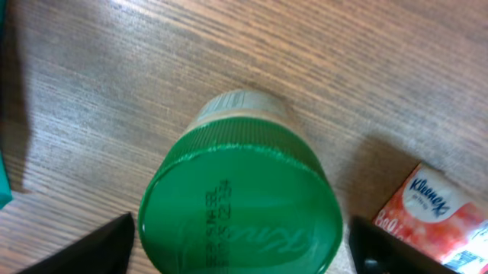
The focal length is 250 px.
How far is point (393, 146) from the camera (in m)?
0.155
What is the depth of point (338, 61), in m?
0.138
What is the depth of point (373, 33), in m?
0.132
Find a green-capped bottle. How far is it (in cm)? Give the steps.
Position in the image: (240, 199)
Endpoints: (150, 181), (327, 181)
Size in the image = 327 - 150 = 177 px
Actual size ≈ 5.6 cm
Distance = focal length * actual size / size in the image = 250 * 5.6 / 177 = 7.9 cm
